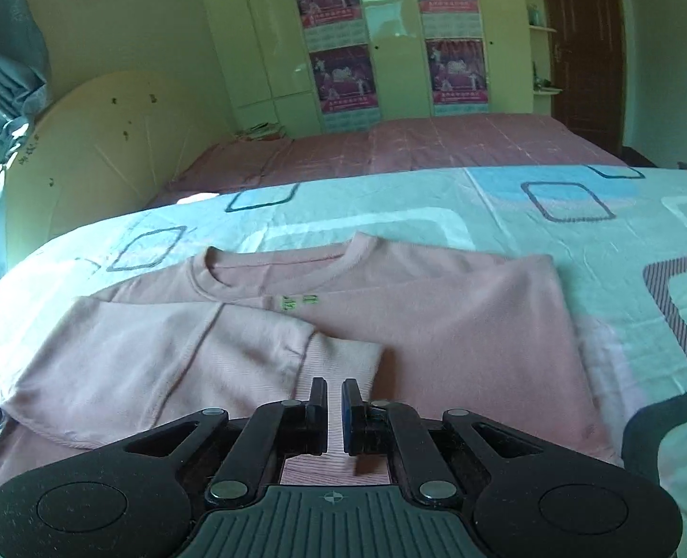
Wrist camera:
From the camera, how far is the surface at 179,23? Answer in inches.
58.9 in.

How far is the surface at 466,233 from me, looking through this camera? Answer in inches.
13.9 in.

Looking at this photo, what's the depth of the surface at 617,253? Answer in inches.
11.4 in.

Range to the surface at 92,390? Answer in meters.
0.246 m.

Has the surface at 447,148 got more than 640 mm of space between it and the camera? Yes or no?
Yes.

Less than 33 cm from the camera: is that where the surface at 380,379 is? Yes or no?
Yes.

